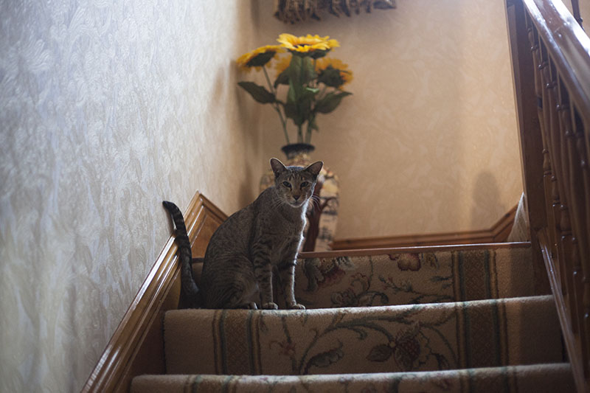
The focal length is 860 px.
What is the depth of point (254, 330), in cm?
171.4
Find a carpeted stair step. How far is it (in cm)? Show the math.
Pixel: (364, 337)
Endpoints: (167, 343), (559, 331)
Apparent size = sqrt((559 - 167)^2 + (343 - 331)^2) = 392 px
Actual size ≈ 76.2 cm
Depth = focal length * actual size / apparent size = 860 * 76.2 / 392 = 167.2 cm
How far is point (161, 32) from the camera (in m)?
2.02
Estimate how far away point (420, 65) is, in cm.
295.4
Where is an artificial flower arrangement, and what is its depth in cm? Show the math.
Pixel: (299, 80)
Endpoints: (257, 49), (336, 106)
Apparent size = sqrt((336 - 257)^2 + (106 - 49)^2) = 97 px
Actual size ≈ 31.8 cm
Depth = focal length * actual size / apparent size = 860 * 31.8 / 97 = 281.9 cm
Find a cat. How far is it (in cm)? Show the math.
Pixel: (251, 245)
Endpoints: (198, 306), (322, 163)
Apparent size = sqrt((322 - 198)^2 + (306 - 163)^2) = 189 px
Actual size ≈ 43.5 cm
Depth = focal length * actual size / apparent size = 860 * 43.5 / 189 = 197.9 cm
